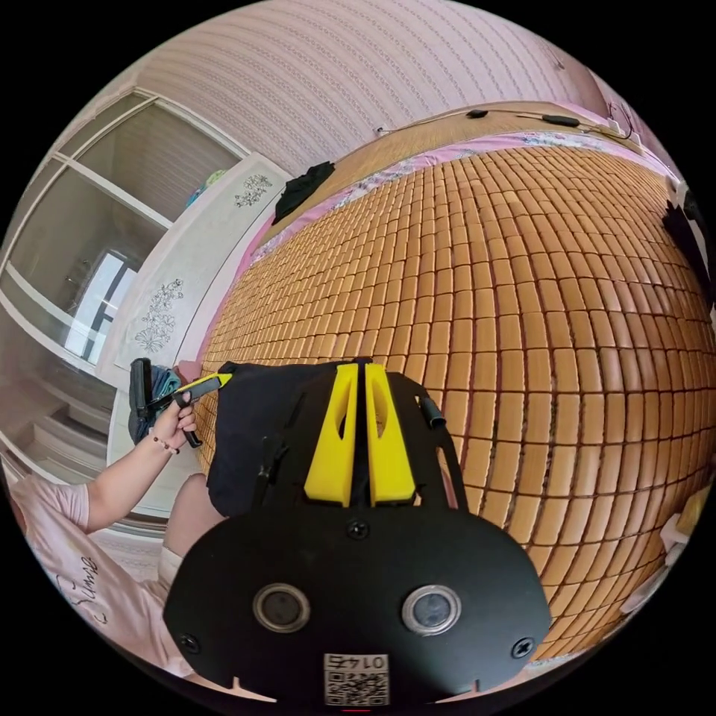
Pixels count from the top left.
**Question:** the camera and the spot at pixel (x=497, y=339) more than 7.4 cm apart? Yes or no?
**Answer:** Yes.

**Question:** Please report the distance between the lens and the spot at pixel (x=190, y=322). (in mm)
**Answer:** Estimated at 896 mm.

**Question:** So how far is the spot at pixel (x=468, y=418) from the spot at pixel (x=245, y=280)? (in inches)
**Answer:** The distance is about 40.8 in.

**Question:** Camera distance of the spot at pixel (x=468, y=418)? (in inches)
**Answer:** That's 6.4 in.

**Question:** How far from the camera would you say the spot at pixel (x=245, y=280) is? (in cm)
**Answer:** That's 85.0 cm.

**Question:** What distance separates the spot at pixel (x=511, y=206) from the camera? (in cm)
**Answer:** It's 20.1 cm away.

